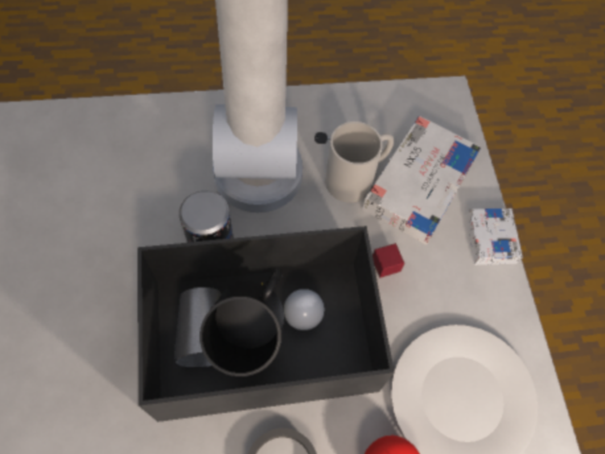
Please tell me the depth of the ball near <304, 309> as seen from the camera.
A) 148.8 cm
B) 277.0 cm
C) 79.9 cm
C) 79.9 cm
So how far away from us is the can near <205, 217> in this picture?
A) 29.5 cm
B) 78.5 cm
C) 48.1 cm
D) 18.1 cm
B) 78.5 cm
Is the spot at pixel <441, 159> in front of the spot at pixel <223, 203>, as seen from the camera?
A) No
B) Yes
A) No
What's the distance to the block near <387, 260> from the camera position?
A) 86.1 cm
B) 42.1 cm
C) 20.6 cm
A) 86.1 cm
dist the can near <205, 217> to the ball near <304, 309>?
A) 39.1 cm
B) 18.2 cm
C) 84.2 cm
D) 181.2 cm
B) 18.2 cm
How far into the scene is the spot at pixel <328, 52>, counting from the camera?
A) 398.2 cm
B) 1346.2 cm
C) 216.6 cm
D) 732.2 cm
C) 216.6 cm
